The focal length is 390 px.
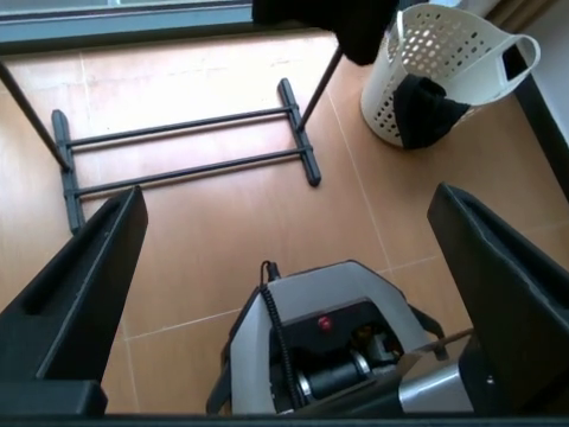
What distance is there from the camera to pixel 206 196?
1.172 m

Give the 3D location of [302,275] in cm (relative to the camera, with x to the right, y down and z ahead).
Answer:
(4.1, 14.3, 89.9)

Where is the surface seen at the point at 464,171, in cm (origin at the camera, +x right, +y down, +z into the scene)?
(65.5, -15.4, 145.7)

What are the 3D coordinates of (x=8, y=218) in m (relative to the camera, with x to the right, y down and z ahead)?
(-0.749, 0.014, 1.008)

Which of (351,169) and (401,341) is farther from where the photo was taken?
(351,169)

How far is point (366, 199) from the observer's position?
132.6 centimetres

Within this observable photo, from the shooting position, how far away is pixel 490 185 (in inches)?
57.67

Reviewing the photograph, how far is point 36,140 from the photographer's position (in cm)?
108.7

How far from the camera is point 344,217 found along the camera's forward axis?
1.268 m

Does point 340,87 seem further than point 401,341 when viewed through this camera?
Yes

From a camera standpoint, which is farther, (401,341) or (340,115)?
(340,115)

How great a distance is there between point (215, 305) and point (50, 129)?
713 millimetres

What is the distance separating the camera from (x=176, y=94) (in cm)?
125.4

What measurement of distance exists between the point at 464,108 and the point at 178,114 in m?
0.839

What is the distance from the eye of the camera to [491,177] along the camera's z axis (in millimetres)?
1480

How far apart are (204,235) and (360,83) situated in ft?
2.703

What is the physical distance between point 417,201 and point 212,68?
2.755 feet

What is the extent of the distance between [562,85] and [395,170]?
74.1cm

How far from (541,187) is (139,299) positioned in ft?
4.869

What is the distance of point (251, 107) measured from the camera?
131.4 cm

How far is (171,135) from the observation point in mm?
1208
